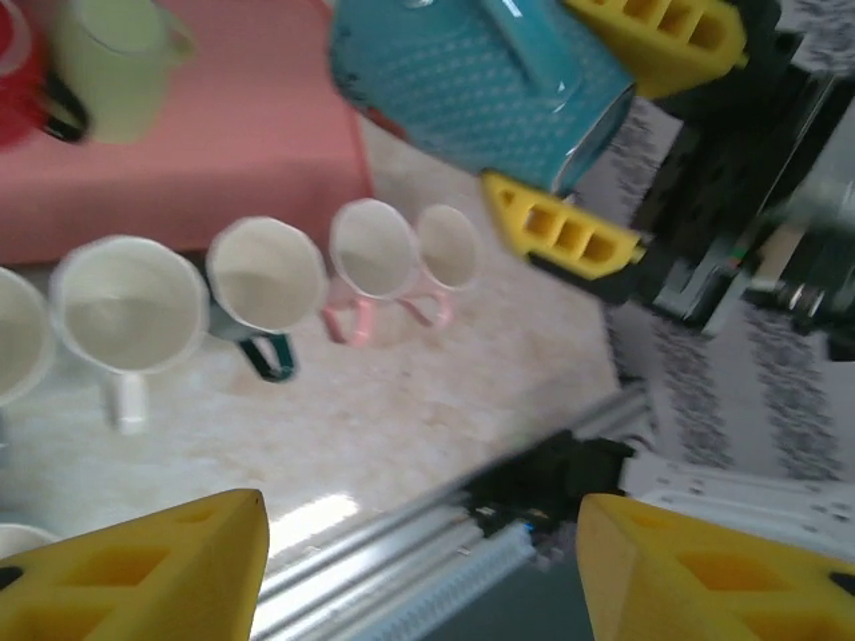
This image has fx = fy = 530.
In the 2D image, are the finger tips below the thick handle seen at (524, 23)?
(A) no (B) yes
B
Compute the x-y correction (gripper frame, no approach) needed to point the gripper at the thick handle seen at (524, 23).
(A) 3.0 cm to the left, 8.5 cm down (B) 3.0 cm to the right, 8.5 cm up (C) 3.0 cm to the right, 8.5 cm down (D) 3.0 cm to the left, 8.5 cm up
B
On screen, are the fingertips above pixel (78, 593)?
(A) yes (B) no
A
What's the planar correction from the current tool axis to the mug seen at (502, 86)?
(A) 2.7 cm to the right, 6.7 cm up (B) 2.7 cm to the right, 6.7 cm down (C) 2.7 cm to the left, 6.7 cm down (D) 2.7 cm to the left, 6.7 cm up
A
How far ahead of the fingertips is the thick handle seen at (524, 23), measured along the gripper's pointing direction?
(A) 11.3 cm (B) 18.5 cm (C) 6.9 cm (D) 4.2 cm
A
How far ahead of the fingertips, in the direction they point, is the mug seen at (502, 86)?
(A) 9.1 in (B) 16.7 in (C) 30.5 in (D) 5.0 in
D
